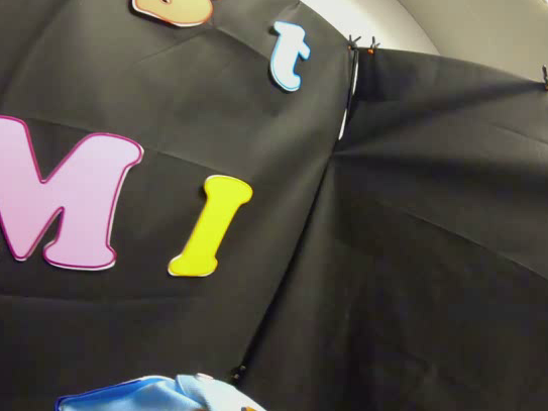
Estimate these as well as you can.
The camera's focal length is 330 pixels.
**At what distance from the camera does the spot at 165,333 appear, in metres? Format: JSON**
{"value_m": 0.760}

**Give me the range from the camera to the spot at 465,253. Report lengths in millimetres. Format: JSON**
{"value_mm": 749}

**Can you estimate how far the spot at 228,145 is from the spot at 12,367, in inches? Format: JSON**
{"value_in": 30.5}

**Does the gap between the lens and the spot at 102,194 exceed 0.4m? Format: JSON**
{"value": true}

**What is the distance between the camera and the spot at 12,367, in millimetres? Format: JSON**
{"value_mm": 460}

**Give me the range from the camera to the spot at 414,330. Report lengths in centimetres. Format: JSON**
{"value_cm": 75.5}

